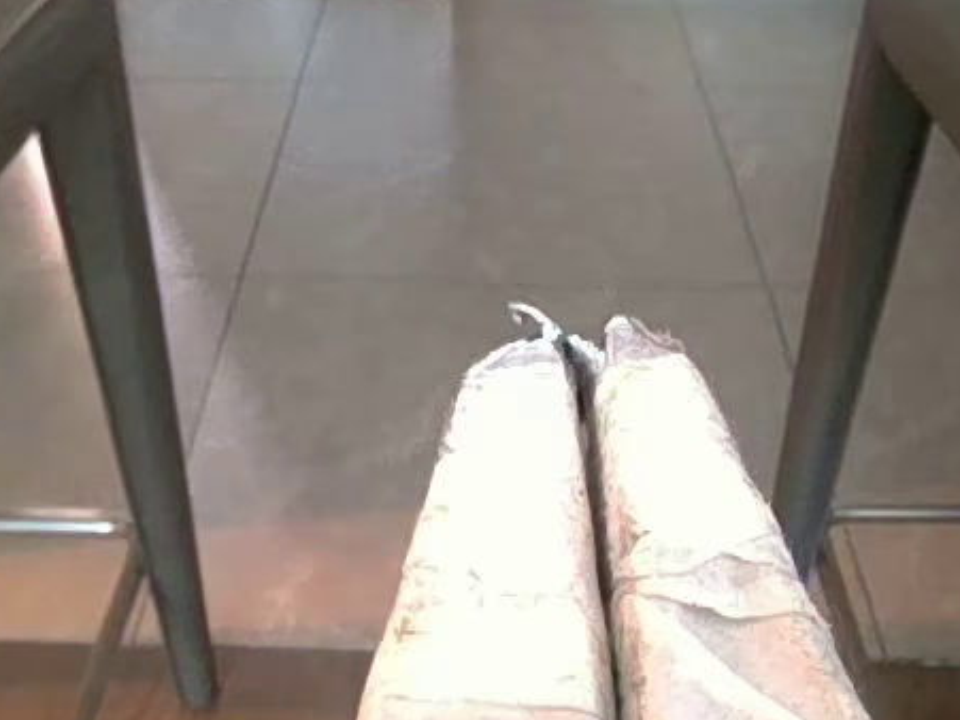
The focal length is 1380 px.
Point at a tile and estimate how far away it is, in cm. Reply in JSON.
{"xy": [454, 177], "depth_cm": 174.4}
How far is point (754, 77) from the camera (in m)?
2.013
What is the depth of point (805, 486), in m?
0.935
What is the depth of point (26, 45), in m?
0.605
